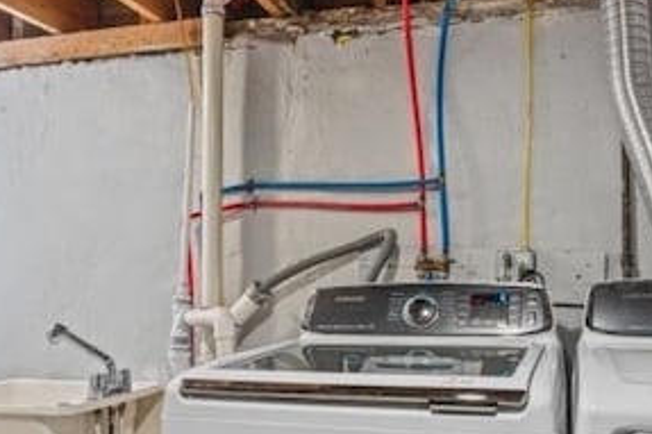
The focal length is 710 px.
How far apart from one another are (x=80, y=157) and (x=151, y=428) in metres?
0.99

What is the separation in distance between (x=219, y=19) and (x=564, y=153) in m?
1.14

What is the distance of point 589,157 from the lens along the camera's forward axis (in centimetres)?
203

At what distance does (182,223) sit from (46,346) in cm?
69

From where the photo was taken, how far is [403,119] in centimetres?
223

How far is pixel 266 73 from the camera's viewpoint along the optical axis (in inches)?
95.9

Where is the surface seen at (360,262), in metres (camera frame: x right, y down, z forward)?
(0.11, 0.15, 2.21)

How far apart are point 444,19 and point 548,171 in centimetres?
56

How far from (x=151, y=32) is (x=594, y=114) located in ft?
4.86

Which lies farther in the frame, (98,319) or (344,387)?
(98,319)

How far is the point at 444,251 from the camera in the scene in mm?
2123

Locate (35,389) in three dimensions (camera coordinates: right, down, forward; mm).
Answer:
(-985, 597, 2474)

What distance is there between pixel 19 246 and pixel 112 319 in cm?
47

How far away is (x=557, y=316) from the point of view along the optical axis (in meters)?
2.01

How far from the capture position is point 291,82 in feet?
7.87

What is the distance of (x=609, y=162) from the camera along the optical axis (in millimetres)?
2006

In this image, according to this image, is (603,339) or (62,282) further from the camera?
(62,282)

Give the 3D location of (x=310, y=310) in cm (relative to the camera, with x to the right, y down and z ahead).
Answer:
(-4, 25, 188)

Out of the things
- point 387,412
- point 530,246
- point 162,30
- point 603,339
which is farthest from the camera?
point 162,30

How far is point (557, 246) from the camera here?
203 centimetres

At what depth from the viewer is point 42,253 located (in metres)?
2.63

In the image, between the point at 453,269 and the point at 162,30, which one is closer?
the point at 453,269

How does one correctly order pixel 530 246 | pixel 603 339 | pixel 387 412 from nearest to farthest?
1. pixel 387 412
2. pixel 603 339
3. pixel 530 246
